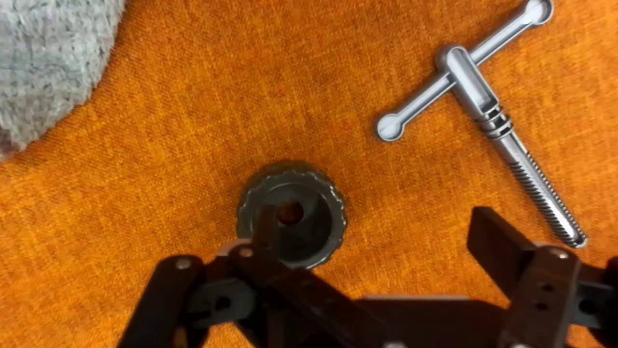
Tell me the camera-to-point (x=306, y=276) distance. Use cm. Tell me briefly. Measured from the camera, point (x=306, y=276) is 9.6 cm away.
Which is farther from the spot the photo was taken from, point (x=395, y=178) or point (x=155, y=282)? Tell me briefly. Of point (x=395, y=178) and point (x=155, y=282), the camera is farther from point (x=395, y=178).
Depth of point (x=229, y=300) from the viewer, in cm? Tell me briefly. Seen from the camera, point (x=229, y=300) lies at a depth of 11.4 cm.
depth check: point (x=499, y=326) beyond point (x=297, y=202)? No
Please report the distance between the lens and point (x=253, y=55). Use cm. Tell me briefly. The range from the camera to point (x=253, y=55) is 19.1 cm.
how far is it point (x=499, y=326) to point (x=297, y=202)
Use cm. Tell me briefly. The distance of point (x=499, y=326) from point (x=297, y=202) is about 12.5 cm.
